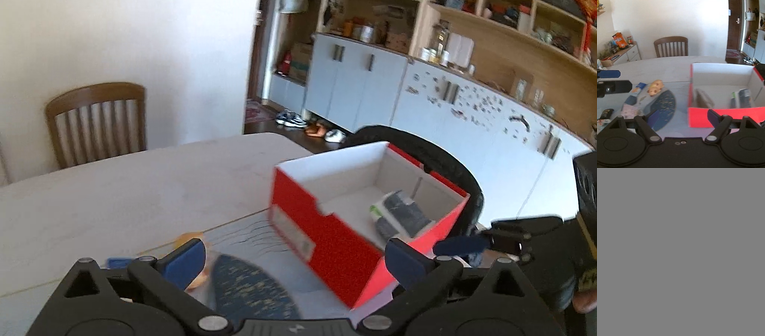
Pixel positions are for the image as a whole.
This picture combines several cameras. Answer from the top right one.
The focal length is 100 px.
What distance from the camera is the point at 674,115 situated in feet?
1.06

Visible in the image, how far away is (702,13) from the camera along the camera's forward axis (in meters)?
0.95

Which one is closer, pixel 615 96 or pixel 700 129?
pixel 700 129

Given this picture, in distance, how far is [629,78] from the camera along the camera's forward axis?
1.777ft

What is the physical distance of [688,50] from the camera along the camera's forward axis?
1221 millimetres

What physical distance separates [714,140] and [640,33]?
1458 millimetres

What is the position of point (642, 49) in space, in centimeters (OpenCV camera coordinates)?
(-58.3, -52.3, 130.8)

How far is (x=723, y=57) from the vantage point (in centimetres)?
132.9

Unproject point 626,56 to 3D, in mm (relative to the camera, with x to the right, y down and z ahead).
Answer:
(-668, -335, 1008)

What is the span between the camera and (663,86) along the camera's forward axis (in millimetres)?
446

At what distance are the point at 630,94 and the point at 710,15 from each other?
4.054 ft

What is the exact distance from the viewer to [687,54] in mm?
1259

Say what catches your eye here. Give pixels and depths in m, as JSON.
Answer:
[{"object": "pale pouch", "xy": [629, 111], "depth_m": 0.296}, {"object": "dark packet", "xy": [743, 97], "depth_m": 0.271}, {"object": "red open box", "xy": [741, 112], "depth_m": 0.198}, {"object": "tan hamster toy", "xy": [655, 88], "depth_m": 0.388}, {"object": "side cabinet", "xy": [625, 54], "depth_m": 0.978}, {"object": "dark wrapper", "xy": [606, 113], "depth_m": 0.300}]

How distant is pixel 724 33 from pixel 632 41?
1301 millimetres

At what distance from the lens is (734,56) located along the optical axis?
95.12 inches

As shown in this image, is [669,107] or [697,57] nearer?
[669,107]

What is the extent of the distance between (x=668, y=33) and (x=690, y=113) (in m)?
1.21

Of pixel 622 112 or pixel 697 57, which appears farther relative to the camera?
pixel 697 57
